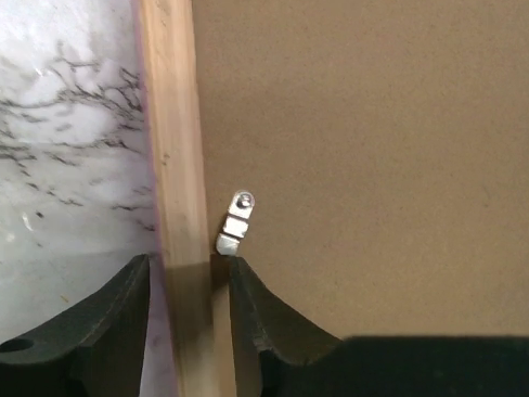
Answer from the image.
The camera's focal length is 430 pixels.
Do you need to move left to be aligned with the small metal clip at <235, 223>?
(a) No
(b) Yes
(a) No
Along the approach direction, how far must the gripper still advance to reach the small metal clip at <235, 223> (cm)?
1.5 cm
